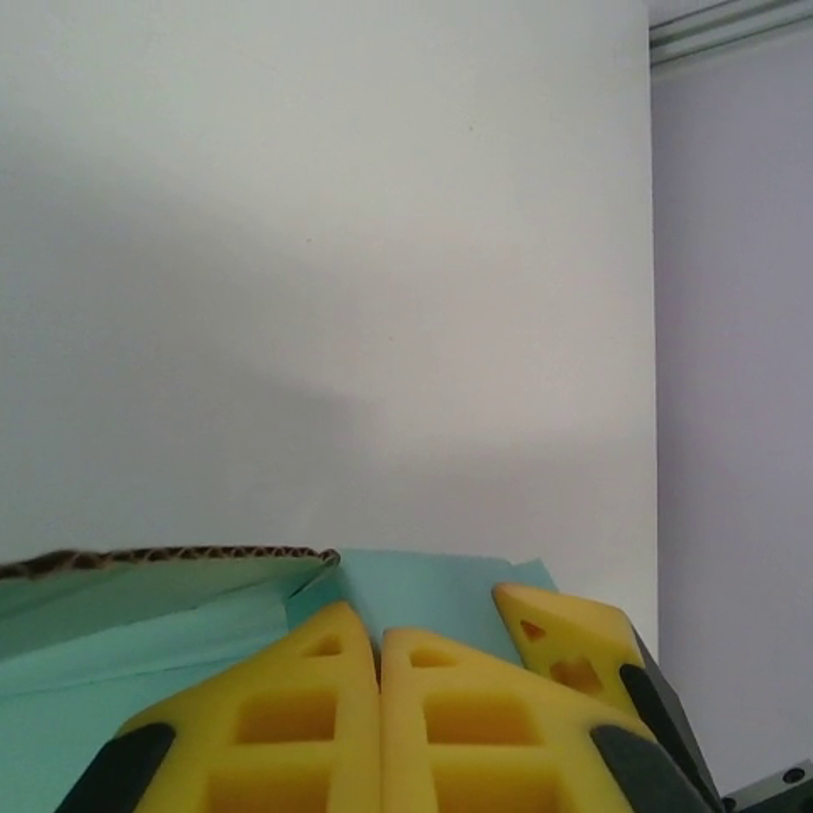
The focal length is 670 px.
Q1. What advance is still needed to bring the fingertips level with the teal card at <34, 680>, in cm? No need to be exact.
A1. 7 cm.

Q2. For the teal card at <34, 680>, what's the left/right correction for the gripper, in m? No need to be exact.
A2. Left by 0.10 m.

